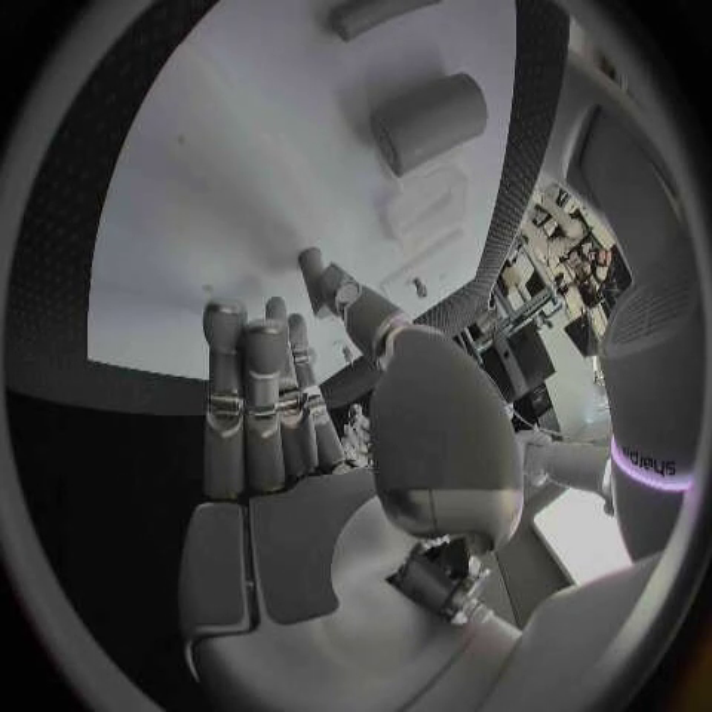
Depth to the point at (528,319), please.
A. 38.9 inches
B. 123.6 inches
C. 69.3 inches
A
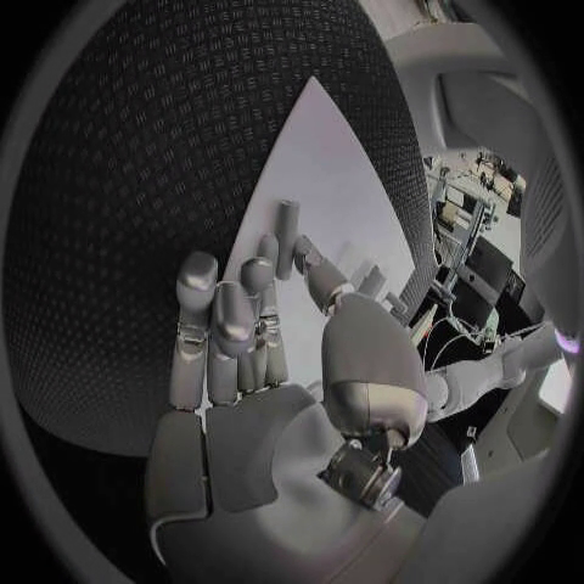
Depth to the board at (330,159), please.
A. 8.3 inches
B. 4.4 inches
B
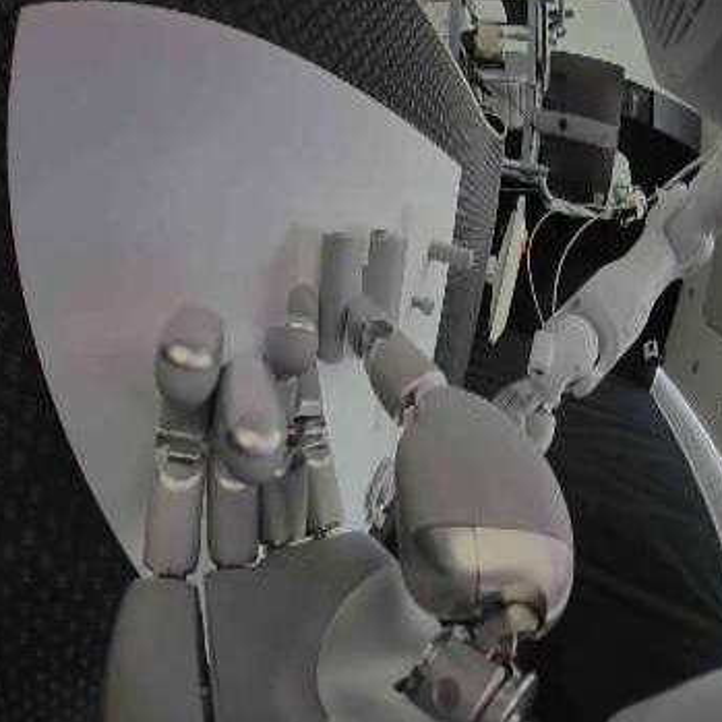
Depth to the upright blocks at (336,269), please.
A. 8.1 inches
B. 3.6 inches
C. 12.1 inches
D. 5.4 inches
D
